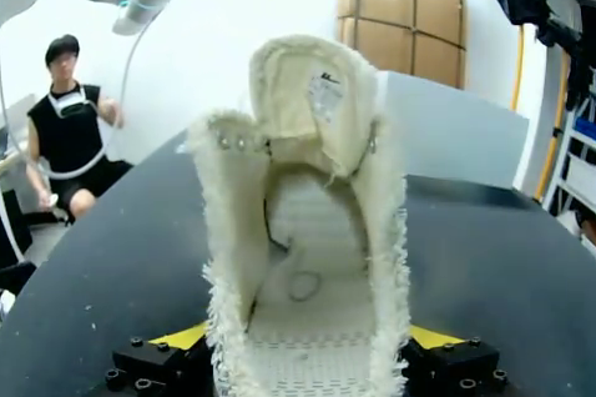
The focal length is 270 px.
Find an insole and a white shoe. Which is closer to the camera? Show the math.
Insole: pixel (312, 322), depth ~ 12.5 cm
White shoe: pixel (334, 370), depth ~ 9.7 cm
Compare the depths: 9.7 < 12.5
Closer to the camera: white shoe
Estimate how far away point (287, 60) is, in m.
0.133
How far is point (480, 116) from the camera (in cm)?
30.9
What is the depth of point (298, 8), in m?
1.055
